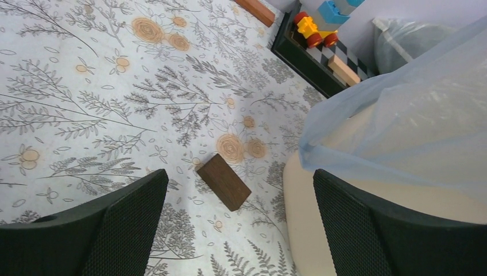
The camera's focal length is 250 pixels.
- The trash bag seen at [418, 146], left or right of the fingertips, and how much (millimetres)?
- 126 millimetres right
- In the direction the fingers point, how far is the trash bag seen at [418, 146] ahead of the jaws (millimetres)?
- approximately 27 millimetres
